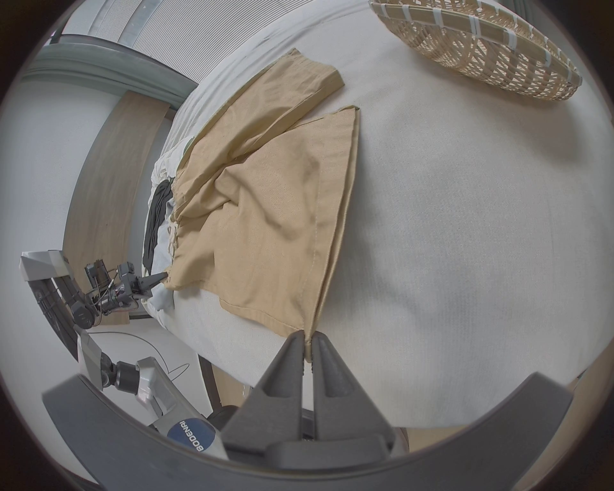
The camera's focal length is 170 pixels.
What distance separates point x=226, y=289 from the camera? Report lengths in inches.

7.5 inches

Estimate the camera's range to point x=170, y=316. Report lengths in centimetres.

38.9 centimetres

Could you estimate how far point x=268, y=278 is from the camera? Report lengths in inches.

6.4 inches

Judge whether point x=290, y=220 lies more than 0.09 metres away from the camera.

yes

